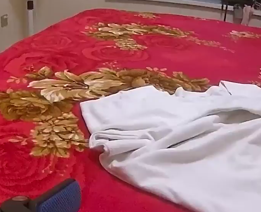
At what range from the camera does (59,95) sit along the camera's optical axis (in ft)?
1.969

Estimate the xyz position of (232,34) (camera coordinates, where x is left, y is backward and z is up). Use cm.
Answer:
(-49.1, -130.4, 35.7)

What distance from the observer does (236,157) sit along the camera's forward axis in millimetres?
401

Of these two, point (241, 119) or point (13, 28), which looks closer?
point (241, 119)

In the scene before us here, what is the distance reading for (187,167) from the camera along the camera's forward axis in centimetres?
38.1

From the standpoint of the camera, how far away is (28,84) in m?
0.642

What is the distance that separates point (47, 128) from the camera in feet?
1.557

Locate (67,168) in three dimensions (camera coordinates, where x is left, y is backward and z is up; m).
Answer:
(0.089, -0.386, -0.085)

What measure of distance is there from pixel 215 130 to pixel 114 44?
23.88 inches

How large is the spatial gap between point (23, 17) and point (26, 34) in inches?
6.19

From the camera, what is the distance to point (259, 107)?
48.6 cm

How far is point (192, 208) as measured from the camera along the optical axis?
31.7 cm

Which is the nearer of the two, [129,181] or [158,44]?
[129,181]

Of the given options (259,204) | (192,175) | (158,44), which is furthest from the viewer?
(158,44)

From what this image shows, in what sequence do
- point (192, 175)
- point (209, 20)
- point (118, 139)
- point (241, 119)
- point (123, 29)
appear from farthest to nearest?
point (209, 20) > point (123, 29) > point (241, 119) > point (118, 139) > point (192, 175)

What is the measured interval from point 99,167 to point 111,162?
19mm

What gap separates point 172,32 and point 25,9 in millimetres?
1413

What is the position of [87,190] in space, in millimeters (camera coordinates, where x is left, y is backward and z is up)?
(56, -349, -105)

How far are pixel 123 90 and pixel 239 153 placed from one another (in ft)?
1.013

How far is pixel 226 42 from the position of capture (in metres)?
1.124

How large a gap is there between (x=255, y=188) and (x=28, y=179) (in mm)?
304

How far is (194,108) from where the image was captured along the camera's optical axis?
20.54 inches

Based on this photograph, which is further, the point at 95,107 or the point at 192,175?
the point at 95,107
